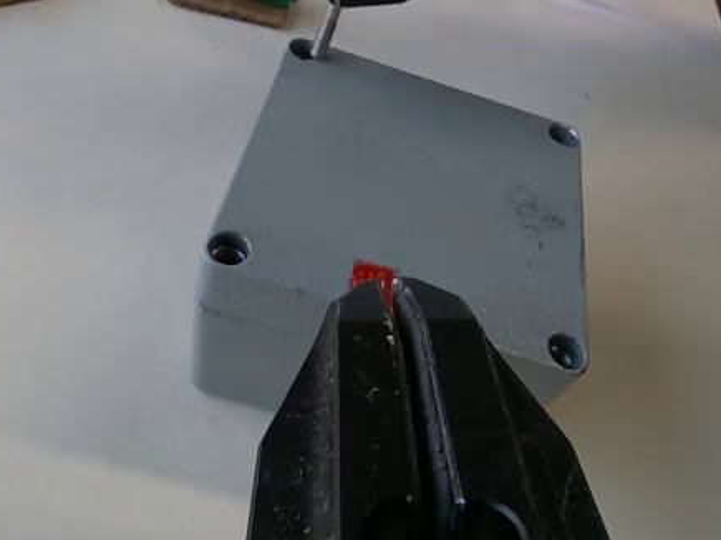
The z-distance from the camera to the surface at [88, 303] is 160 mm.
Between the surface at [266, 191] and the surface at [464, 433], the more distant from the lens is the surface at [266, 191].
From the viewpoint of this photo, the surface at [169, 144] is 195 mm away.
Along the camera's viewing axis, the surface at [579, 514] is 61 mm out.
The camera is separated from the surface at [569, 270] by 141 mm.
